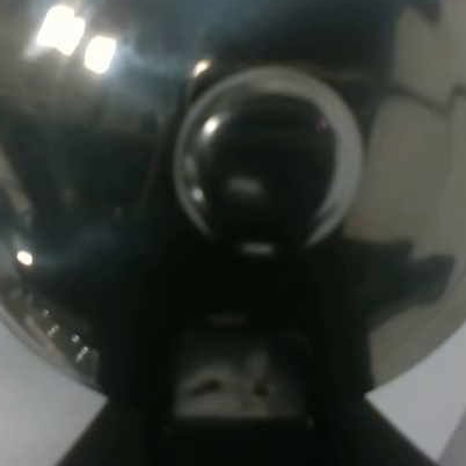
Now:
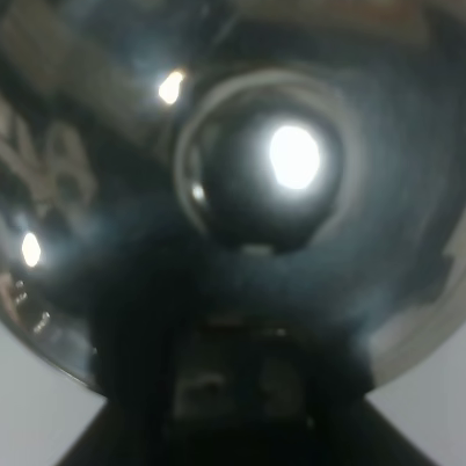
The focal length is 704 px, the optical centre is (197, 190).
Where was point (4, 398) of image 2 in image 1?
out of view
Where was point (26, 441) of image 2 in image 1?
out of view
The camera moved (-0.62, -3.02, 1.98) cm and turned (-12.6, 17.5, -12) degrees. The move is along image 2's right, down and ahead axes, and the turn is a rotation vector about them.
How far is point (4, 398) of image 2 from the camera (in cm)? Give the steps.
Match in image 1: out of view, so can't triangulate
Depth ≈ 33.1 cm
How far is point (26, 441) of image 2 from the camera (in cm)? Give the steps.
Match in image 1: out of view, so can't triangulate
Depth ≈ 36.9 cm
